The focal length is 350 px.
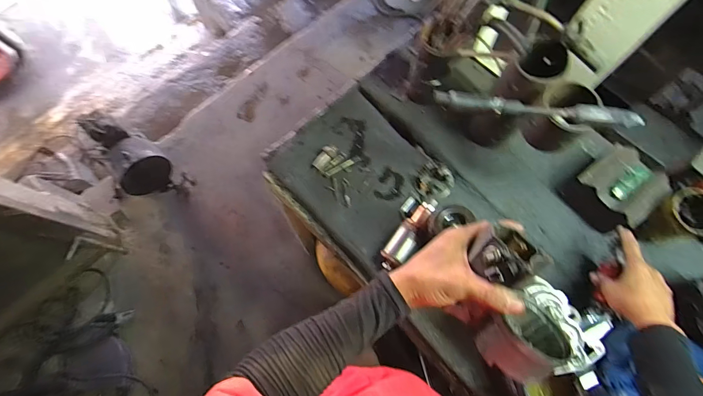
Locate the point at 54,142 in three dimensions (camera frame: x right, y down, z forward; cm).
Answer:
(-185.0, -34.5, 218.2)

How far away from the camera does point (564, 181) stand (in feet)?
2.387

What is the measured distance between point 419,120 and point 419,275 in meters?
0.486

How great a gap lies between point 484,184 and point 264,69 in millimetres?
1553

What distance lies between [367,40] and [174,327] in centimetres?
175.3

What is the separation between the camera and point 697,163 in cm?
59.8

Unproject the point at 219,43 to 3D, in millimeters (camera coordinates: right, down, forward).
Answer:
(-876, -1026, 2321)

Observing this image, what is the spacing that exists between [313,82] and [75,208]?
1230 millimetres

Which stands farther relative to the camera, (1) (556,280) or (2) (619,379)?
(1) (556,280)

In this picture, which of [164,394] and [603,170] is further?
[164,394]

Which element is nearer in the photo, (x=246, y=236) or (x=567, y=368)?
(x=567, y=368)

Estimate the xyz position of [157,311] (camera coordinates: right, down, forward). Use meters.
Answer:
(-0.826, 0.485, 1.494)

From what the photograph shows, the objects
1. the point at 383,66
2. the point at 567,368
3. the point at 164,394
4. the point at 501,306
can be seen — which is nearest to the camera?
the point at 501,306

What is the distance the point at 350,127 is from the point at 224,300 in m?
1.082

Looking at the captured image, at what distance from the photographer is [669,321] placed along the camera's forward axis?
47.8 cm

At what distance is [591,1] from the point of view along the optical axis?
2.364 feet

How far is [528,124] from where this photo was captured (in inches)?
22.62

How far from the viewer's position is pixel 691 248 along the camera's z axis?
2.251 ft

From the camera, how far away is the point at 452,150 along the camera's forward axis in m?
0.768

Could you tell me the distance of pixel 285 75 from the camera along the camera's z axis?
1.917m

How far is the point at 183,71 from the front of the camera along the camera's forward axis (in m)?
2.327

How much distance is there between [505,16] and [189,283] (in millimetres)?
1517

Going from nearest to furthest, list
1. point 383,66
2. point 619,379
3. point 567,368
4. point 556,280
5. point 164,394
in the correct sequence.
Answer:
point 567,368 → point 619,379 → point 556,280 → point 383,66 → point 164,394
